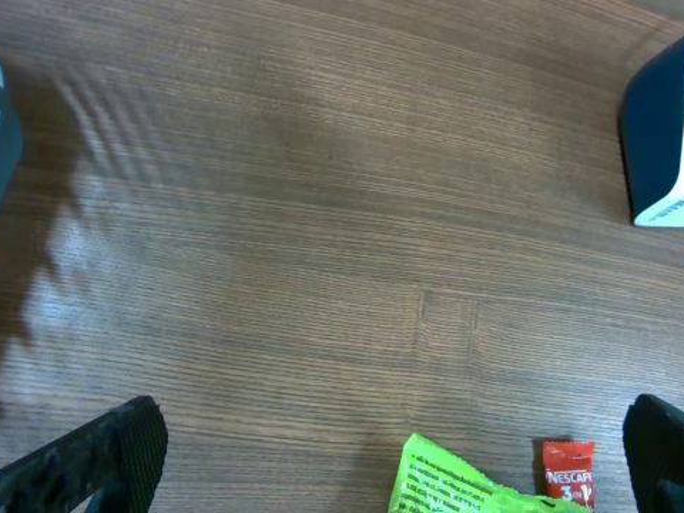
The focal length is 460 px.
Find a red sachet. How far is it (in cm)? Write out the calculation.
Position in the image: (565, 456)
Endpoints: (546, 475), (592, 475)
Size in the image = 592 - 546 = 46 px
Real size ≈ 3.0 cm
Depth = focal length × real size / size in the image = 460 × 3.0 / 46 = 30.0 cm
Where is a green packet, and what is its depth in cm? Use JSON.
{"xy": [442, 485], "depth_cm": 24.6}
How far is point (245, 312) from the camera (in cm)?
26.6
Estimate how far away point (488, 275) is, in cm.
31.0
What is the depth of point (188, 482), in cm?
24.0
